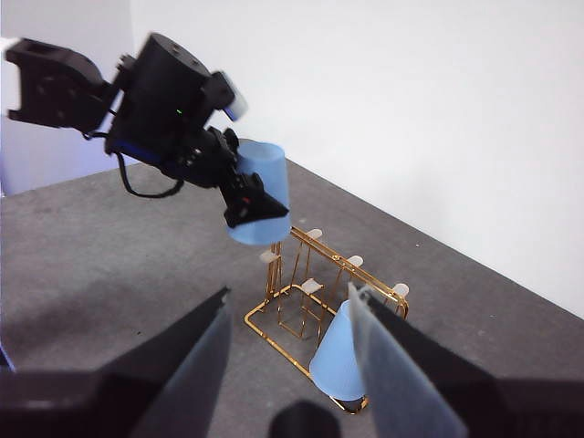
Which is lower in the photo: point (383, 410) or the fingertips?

point (383, 410)

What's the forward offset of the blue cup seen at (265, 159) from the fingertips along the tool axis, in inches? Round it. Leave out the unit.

13

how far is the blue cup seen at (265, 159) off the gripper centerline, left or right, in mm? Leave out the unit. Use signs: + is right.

-36

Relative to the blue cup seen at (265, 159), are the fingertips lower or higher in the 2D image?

lower

